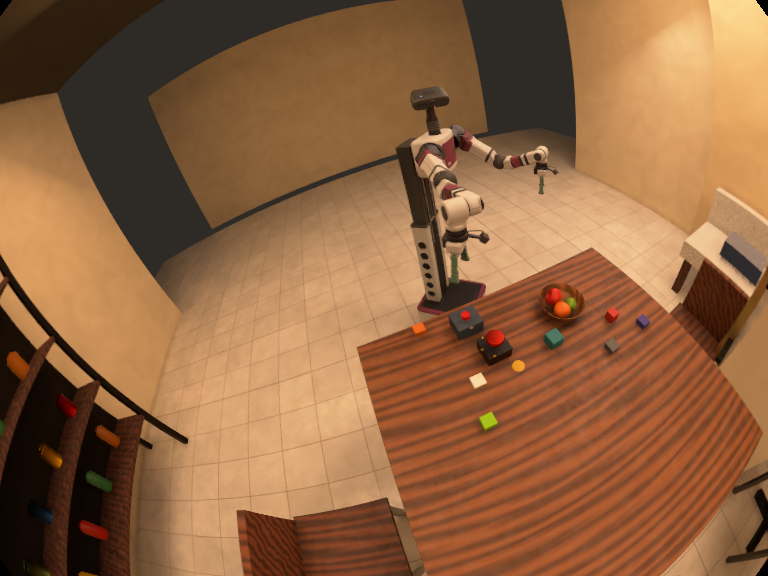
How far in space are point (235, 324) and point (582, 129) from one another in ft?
17.569

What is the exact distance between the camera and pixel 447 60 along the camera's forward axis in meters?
4.816

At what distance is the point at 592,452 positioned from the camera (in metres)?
0.609

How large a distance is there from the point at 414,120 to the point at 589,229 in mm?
4678

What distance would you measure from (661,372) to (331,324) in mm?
2330

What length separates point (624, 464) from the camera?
1.737 ft

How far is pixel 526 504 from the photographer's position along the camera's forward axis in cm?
57.5

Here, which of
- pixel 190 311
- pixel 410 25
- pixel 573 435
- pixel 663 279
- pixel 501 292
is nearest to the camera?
pixel 573 435

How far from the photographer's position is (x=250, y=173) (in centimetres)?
535.9

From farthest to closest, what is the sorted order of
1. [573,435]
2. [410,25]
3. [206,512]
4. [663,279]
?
[410,25] → [663,279] → [206,512] → [573,435]

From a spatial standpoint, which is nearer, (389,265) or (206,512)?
(206,512)

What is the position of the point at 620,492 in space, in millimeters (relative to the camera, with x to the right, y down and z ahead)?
(709, 613, 473)

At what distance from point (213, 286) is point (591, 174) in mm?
5920

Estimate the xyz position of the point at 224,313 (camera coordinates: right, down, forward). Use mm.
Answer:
(-1911, 305, 3020)

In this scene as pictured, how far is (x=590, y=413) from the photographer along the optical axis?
70.3 cm

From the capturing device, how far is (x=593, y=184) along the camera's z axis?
3162 millimetres

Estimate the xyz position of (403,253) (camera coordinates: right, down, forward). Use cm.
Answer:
(20.5, -36.3, 296.0)

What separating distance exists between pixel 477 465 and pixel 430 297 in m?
1.348

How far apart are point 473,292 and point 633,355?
1.256 meters

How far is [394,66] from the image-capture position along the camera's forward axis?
4.727 meters

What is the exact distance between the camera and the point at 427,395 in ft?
3.115

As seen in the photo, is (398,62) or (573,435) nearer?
(573,435)
